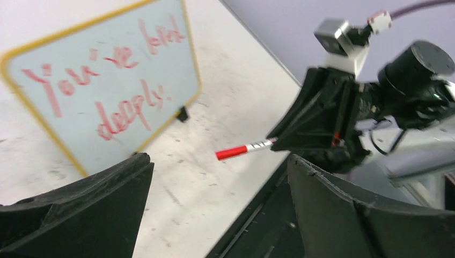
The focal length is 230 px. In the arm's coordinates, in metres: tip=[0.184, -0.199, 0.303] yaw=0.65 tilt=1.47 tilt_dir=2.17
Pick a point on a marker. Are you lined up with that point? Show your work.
Marker: at (244, 150)
Spot straight below the gripper: (137, 229)
Error right in the picture: about 0.083 m
Error up in the picture: about 0.073 m
Picture right, in the arm's axes = (cos(yaw), sin(yaw)) = (cos(0.65), sin(0.65)) = (0.796, 0.605)
Picture up, in the arm's axes = (-sin(yaw), cos(yaw)) = (-0.605, 0.796)
Move = error right * picture right + error up * picture up = 0.083 * (0.796, 0.605) + 0.073 * (-0.605, 0.796) = (0.022, 0.108) m
Target = tip + move = (0.184, -0.199) + (0.022, 0.108) = (0.206, -0.091) m
Length of the move = sqrt(0.022^2 + 0.108^2) = 0.110 m
Lined up (within 0.02 m)? 0.110 >= 0.02, so no
